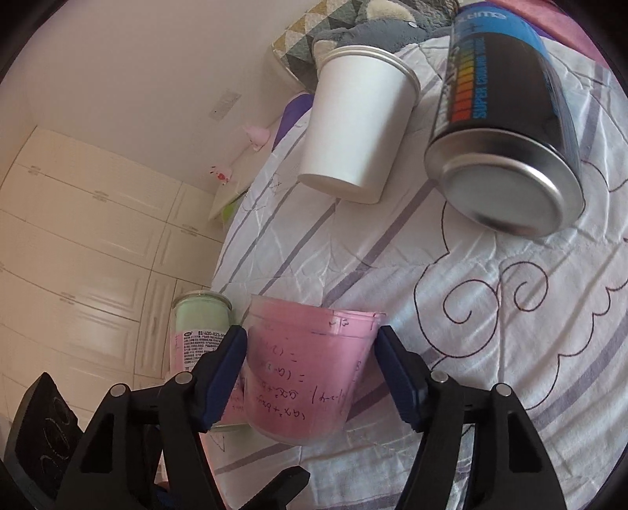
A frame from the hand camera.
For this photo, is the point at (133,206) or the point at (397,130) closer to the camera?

the point at (397,130)

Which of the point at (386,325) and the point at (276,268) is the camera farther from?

the point at (276,268)

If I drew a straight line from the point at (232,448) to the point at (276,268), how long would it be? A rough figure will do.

around 19 centimeters

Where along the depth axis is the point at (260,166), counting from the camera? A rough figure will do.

around 109 centimeters

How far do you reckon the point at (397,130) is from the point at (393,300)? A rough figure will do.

around 10 centimeters

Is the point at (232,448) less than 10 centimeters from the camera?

no

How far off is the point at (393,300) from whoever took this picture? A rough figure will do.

around 12 centimeters

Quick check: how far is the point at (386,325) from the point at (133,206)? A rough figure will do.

around 205 centimeters

